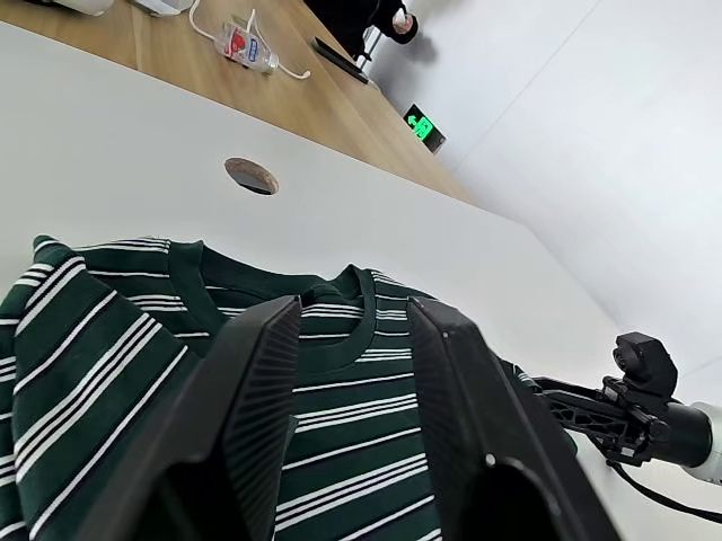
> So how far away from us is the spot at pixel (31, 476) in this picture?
approximately 11.1 centimetres
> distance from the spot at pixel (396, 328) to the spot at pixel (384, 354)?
approximately 3.4 centimetres
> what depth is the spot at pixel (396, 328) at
approximately 27.6 centimetres
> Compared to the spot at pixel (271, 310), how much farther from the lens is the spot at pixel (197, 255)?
approximately 11.3 centimetres
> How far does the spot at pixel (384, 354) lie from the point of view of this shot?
approximately 24.8 centimetres
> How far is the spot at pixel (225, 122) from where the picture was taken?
approximately 33.9 centimetres
